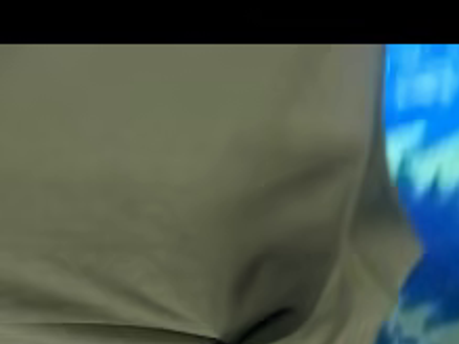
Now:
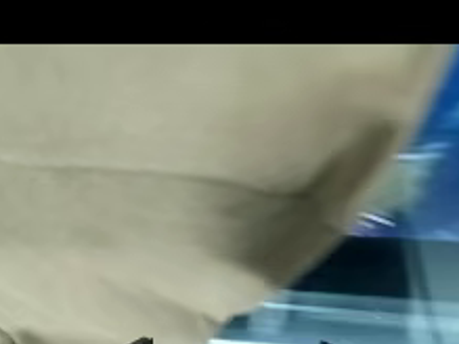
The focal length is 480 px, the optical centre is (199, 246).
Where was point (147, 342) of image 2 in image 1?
on the gripper
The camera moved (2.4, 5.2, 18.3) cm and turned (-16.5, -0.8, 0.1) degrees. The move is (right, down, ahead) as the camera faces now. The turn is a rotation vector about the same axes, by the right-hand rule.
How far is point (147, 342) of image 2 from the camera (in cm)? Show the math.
Match in image 1: it moves with the camera, so can't triangulate
Depth ~ 15.9 cm
